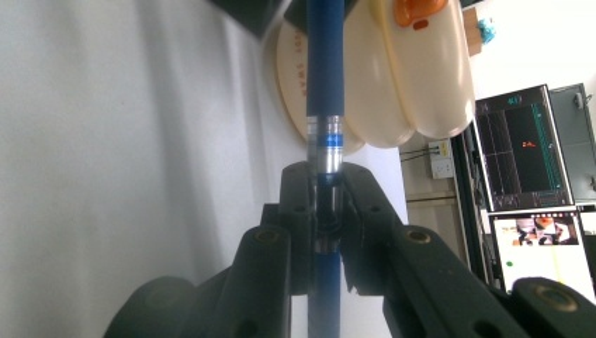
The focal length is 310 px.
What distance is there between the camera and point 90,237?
0.275 feet

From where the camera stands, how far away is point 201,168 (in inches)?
4.82

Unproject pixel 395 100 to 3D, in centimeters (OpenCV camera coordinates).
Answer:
(5.0, -3.5, 15.7)

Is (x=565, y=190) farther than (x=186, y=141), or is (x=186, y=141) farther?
(x=565, y=190)

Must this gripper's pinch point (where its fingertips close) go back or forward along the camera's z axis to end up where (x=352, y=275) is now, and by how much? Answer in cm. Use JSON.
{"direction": "back", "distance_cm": 3.4}

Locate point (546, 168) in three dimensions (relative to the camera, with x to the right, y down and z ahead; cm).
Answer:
(132.7, -0.1, 161.8)

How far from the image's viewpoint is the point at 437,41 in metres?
0.133

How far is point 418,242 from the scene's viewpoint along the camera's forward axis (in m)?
0.067

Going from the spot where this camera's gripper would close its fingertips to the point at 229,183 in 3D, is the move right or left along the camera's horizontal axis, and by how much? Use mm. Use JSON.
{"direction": "left", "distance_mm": 39}

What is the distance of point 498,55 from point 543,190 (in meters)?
2.825

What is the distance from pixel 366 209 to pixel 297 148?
0.391 feet

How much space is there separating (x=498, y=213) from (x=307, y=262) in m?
1.959

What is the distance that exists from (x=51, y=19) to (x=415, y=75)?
136mm

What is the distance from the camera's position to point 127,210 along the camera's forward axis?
9.4cm

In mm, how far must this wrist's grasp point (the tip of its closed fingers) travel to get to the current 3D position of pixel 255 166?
50

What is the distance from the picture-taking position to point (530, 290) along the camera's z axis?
5.4 centimetres

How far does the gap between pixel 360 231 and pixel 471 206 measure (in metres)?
1.113

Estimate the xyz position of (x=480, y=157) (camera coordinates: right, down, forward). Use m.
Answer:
(1.058, -0.066, 1.761)

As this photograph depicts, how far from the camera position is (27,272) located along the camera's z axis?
0.071 metres

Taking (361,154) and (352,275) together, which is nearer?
(352,275)

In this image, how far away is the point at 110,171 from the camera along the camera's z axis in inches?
3.60

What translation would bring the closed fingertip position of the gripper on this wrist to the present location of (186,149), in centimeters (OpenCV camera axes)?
(-5.1, -1.4, 0.4)

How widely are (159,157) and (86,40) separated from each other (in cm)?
4.1

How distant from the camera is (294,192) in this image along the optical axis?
8.3 centimetres

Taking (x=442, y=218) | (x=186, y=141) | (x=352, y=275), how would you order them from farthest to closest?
1. (x=442, y=218)
2. (x=186, y=141)
3. (x=352, y=275)

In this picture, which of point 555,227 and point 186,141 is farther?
point 555,227

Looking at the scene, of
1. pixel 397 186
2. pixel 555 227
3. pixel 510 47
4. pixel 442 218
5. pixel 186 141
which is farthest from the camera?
pixel 510 47
